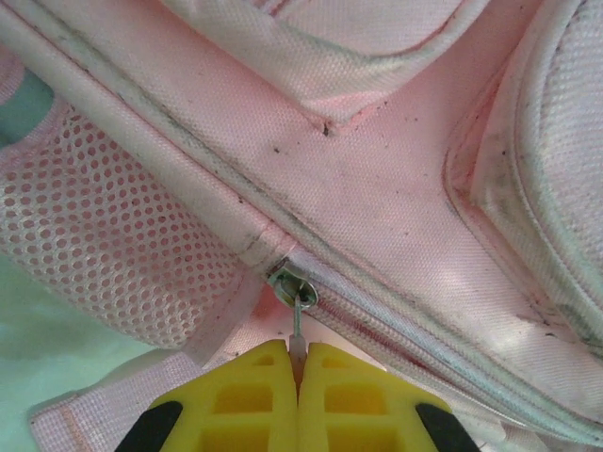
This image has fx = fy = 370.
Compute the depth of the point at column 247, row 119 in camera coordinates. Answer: 83 mm
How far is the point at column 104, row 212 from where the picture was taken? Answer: 95 mm
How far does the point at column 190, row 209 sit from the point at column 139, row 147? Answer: 18 mm
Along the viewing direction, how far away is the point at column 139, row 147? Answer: 83 mm
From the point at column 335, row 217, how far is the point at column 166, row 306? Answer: 53 mm
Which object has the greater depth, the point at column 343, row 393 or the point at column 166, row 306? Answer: the point at column 166, row 306
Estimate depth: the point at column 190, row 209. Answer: 90 mm
